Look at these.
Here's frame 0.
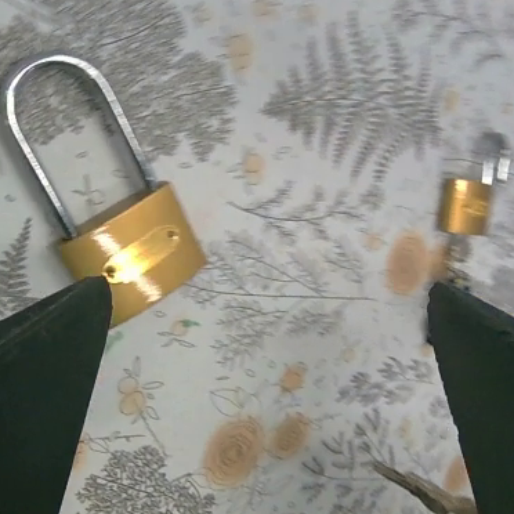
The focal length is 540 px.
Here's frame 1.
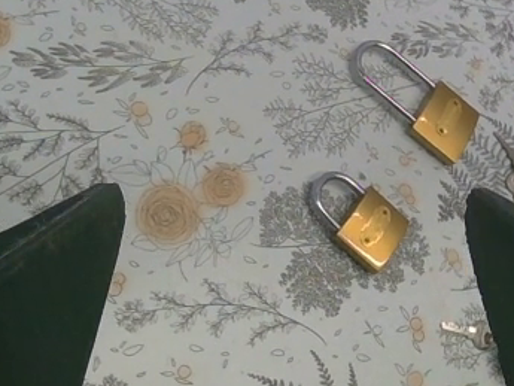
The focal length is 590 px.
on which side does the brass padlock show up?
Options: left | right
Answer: right
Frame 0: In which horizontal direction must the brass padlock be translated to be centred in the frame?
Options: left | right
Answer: right
